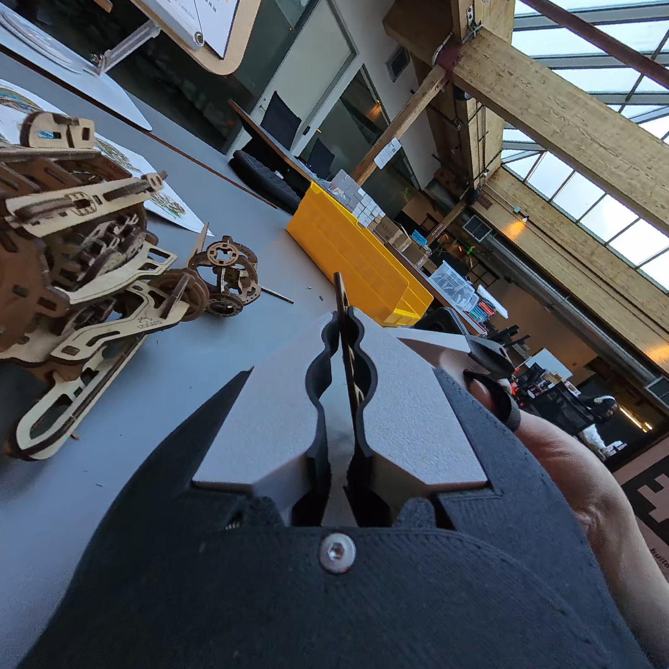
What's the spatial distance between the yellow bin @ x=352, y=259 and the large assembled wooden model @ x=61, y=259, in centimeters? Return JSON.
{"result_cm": 46.8}
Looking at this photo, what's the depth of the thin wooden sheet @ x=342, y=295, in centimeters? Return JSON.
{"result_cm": 14.1}
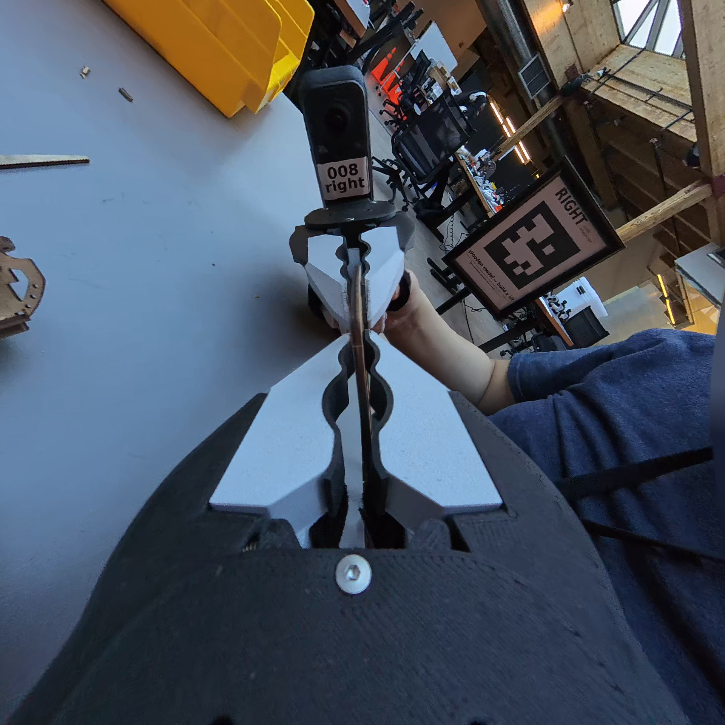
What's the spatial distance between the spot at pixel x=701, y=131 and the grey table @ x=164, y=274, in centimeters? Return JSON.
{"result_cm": 603.8}
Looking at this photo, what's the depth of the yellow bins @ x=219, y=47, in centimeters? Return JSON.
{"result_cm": 27.7}
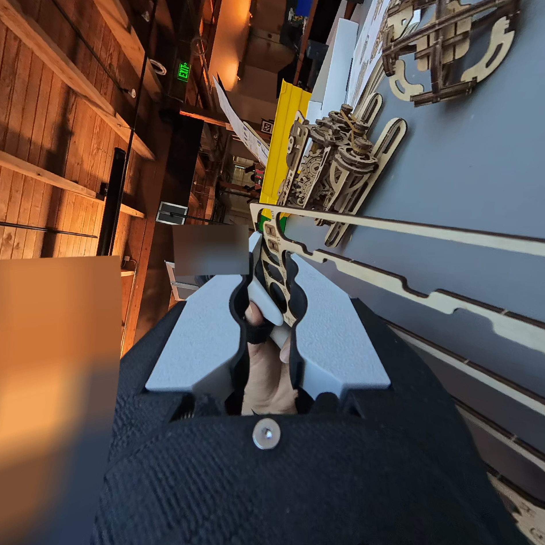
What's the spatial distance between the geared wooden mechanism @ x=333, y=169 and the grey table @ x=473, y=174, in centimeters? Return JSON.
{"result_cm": 10.0}
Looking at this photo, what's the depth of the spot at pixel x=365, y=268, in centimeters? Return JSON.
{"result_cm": 9.8}
